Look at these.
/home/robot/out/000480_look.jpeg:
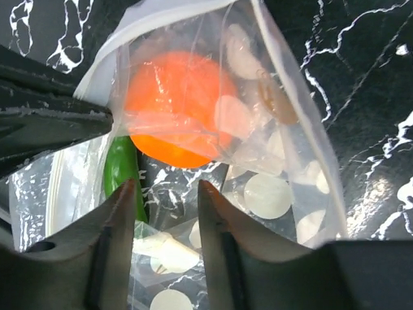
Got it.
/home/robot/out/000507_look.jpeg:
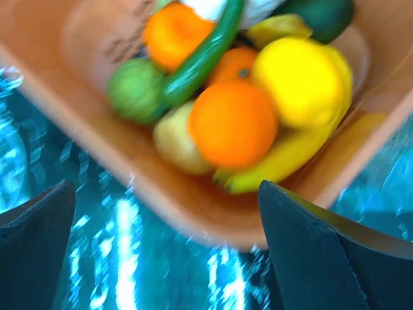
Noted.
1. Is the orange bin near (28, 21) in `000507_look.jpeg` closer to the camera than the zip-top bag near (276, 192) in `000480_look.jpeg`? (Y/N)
N
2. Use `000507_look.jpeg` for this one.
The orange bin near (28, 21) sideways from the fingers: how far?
16.1 centimetres to the left
